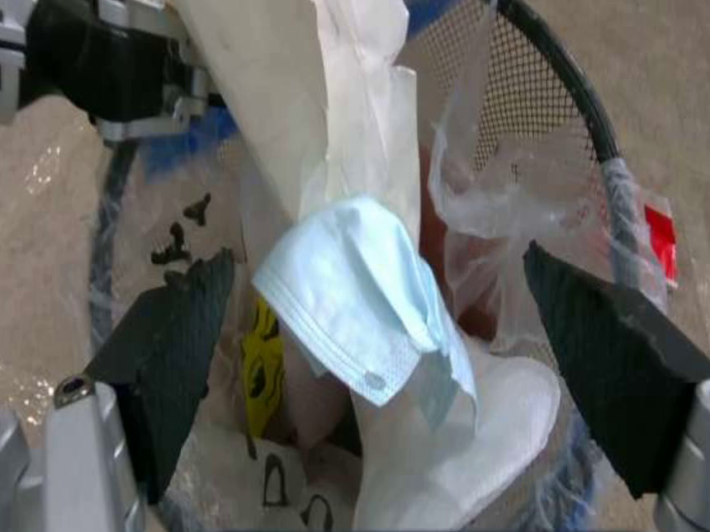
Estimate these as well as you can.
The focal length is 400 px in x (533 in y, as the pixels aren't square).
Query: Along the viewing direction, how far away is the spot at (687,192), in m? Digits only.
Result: 0.757
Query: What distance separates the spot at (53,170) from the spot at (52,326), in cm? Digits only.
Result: 23.9
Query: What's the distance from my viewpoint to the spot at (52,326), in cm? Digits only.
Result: 52.2
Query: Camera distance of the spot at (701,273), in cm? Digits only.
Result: 67.2
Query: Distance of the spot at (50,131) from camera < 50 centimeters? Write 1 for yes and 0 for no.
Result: 0
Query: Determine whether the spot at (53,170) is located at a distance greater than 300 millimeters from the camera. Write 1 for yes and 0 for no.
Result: 1
